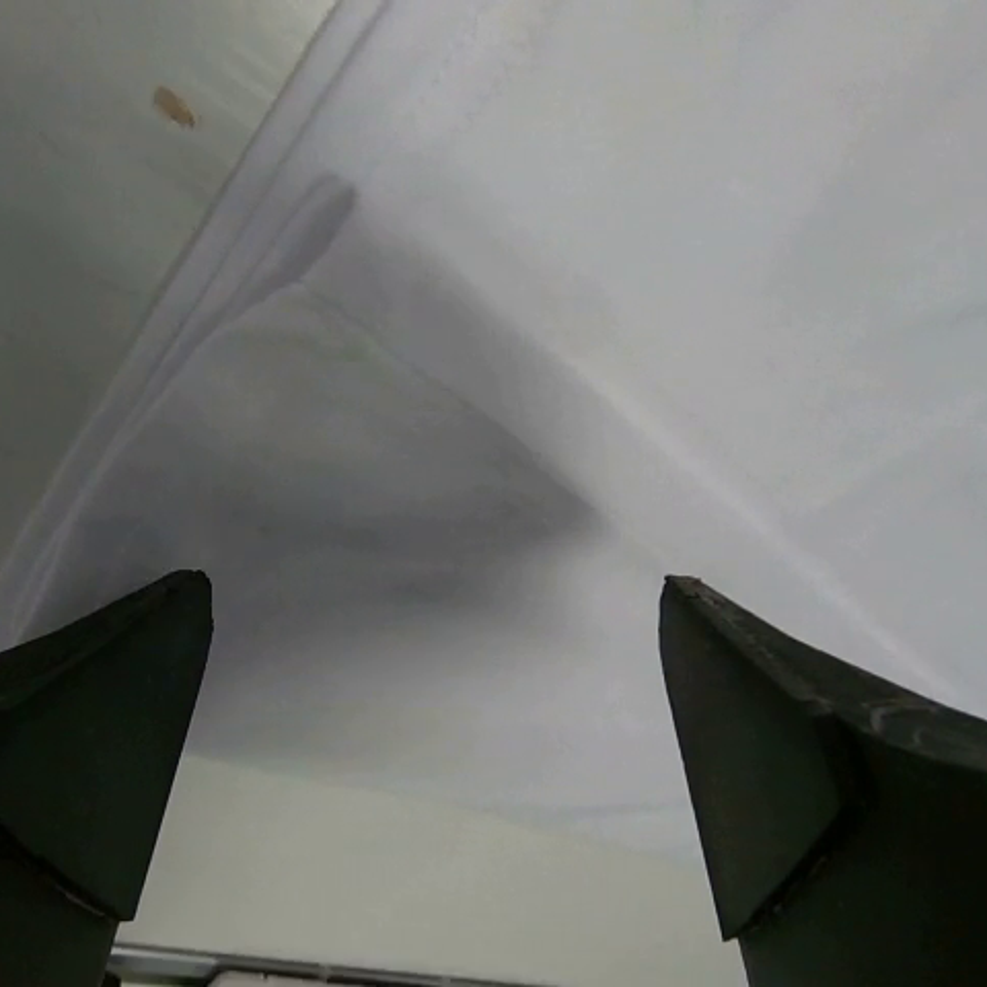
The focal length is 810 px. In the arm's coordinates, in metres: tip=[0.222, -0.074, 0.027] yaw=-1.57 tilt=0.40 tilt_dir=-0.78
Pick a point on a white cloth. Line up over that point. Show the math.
White cloth: at (568, 303)
Spot straight below the gripper: (405, 527)
Offset right in the image ≈ 0.031 m
Offset up in the image ≈ 0.045 m
Image right, in the arm's axes = (cos(yaw), sin(yaw)) = (cos(-1.57), sin(-1.57)) = (0.001, -1.000)
Image up, in the arm's axes = (-sin(yaw), cos(yaw)) = (1.000, 0.001)
Move = offset right × image right + offset up × image up = 0.031 × (0.001, -1.000) + 0.045 × (1.000, 0.001) = (0.045, -0.031) m
Target = tip + move = (0.222, -0.074) + (0.045, -0.031) = (0.267, -0.105) m
Distance to move = √(0.045² + (-0.031)²) = 0.055 m
Already lined up (within 0.02 m)? 0.055 ≥ 0.02, so no
